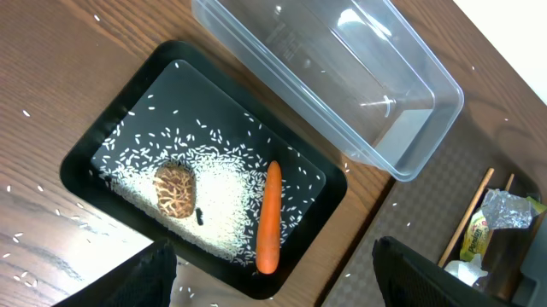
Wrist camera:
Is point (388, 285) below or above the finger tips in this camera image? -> below
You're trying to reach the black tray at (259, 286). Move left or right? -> left
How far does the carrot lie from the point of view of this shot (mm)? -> 340
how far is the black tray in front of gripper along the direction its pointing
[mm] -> 171
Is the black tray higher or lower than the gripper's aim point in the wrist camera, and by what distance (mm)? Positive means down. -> 233
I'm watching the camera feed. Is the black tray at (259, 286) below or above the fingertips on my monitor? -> below
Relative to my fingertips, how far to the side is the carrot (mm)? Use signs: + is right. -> -8
